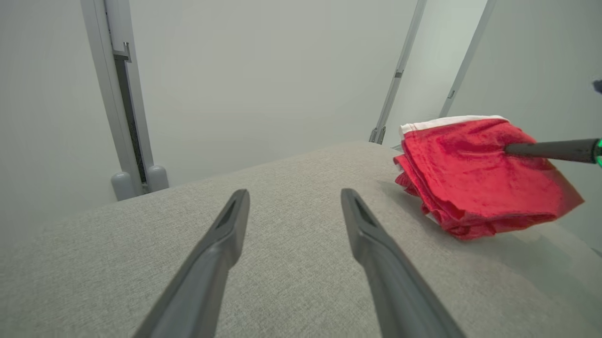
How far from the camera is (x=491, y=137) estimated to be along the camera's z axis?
0.917ft

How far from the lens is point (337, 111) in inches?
34.94

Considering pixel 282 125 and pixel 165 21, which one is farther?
pixel 282 125

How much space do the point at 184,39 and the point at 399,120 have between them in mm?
1061

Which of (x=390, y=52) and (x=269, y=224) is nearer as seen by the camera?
(x=269, y=224)

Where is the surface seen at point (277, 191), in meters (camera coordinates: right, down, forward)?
(-0.032, 0.019, 0.311)

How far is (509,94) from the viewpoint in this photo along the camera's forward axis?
0.849m

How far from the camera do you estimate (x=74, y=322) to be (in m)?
0.141

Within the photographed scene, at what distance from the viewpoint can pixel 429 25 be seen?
37.90 inches

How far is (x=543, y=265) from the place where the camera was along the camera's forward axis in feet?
0.861

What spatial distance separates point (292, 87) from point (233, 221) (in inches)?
26.75

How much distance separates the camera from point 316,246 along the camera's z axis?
228 millimetres

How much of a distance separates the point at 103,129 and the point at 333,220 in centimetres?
48.9

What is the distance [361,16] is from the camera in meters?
0.737

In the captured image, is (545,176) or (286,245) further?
(545,176)

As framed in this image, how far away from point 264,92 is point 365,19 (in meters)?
0.437

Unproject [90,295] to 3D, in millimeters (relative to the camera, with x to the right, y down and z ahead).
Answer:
(-152, 85, 159)
